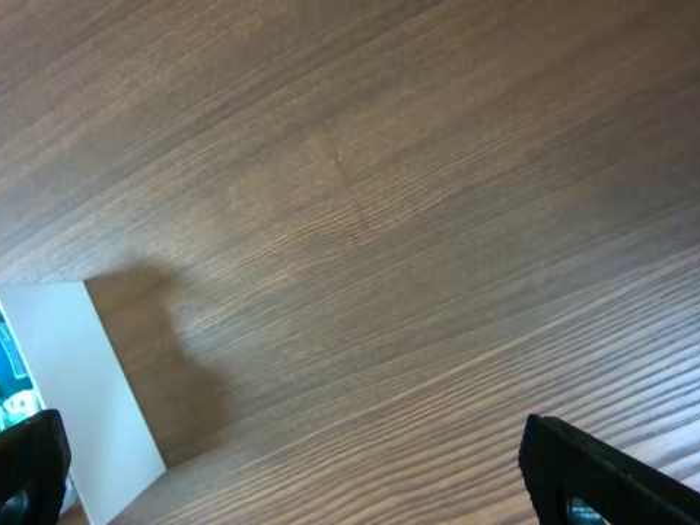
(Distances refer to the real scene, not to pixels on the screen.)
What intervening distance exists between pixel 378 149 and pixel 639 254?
0.689 ft

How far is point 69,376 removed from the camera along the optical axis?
1.091 feet

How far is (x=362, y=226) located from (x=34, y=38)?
0.354 m

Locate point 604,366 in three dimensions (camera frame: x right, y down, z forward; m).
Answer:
(0.189, 0.078, 0.371)

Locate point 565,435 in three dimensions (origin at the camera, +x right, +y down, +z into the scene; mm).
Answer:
(38, 31, 87)

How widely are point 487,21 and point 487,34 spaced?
0.034 ft

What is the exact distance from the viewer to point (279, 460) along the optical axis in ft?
1.285

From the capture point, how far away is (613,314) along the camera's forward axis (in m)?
0.371

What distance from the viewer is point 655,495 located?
6.8cm

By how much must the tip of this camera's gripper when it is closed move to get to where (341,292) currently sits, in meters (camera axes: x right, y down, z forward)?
(0.002, -0.010, 0.293)

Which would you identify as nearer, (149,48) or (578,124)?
(578,124)

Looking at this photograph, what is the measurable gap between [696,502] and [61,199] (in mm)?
470

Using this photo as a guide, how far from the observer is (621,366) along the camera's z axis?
0.370 metres

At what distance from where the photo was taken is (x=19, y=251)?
1.353ft

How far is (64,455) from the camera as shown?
0.089m

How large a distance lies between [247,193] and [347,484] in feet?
0.836

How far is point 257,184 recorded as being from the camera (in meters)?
0.394

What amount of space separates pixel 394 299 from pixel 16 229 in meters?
0.352

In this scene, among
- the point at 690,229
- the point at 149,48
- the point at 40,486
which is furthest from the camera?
the point at 149,48

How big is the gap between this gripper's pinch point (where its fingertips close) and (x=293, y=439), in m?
0.319

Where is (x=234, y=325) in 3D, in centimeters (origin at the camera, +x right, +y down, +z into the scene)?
(-9.9, 5.4, 39.5)

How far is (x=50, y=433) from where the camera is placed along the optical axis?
8.1 cm

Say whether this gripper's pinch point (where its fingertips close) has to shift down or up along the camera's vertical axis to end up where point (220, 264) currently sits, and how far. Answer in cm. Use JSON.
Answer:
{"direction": "up", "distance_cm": 3.3}

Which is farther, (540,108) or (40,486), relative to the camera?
(540,108)

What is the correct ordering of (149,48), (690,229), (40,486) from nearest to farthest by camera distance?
(40,486) → (690,229) → (149,48)

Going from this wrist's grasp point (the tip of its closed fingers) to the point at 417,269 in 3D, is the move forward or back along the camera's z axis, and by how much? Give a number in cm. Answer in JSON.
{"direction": "forward", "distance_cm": 28.8}
